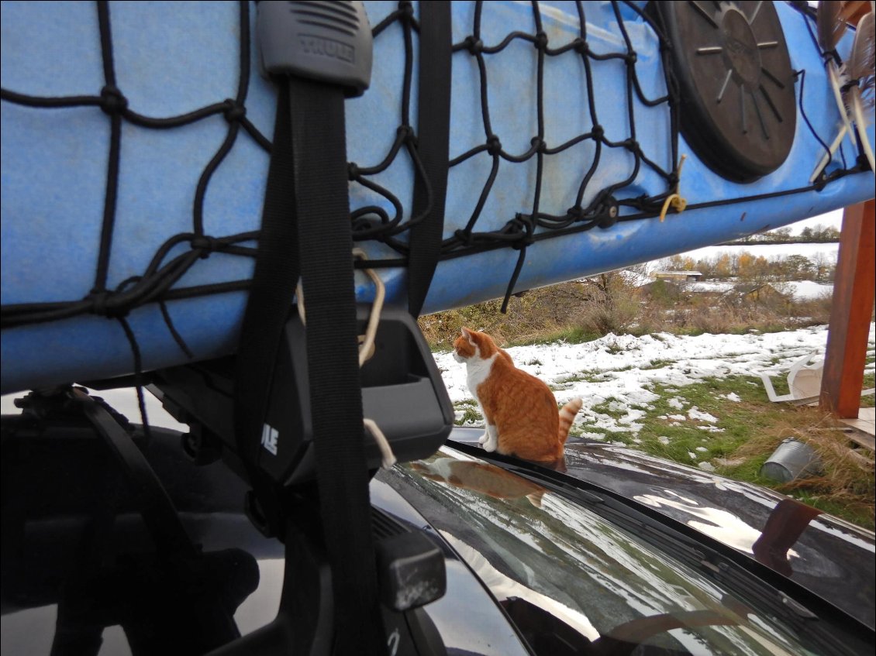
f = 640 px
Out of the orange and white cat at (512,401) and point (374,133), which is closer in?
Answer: Point (374,133) sits closer.
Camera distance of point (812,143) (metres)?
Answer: It's 0.971 metres away.
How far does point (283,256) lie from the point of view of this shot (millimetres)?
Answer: Approximately 517 millimetres.
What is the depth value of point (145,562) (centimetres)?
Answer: 67.7 centimetres from the camera.
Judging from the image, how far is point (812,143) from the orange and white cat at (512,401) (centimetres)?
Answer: Straight line: 81.1 centimetres.
